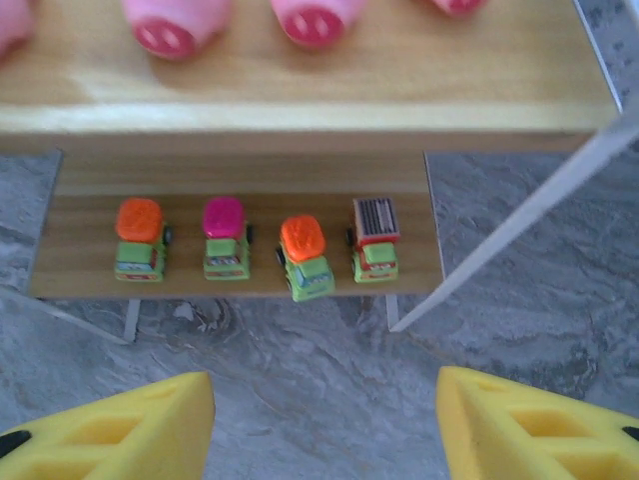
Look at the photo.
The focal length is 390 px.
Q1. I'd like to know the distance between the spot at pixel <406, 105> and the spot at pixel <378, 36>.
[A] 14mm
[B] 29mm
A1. B

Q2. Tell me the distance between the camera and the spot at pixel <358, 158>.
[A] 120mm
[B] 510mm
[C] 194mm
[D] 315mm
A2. D

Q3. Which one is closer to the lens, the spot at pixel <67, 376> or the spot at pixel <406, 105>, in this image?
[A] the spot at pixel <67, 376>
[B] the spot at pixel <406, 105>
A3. B

